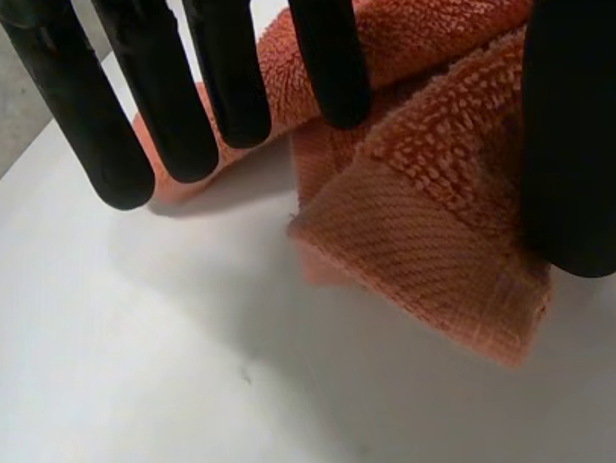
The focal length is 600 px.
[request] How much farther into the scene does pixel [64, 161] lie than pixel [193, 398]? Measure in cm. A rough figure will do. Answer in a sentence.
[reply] I'd say 27 cm.
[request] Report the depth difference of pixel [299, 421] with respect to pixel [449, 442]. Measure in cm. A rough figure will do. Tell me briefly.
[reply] Roughly 2 cm farther from the camera.
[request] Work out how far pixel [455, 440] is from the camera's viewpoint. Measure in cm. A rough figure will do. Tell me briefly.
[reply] 13 cm, roughly.
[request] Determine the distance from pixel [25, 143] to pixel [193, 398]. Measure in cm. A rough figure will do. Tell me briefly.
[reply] About 51 cm.
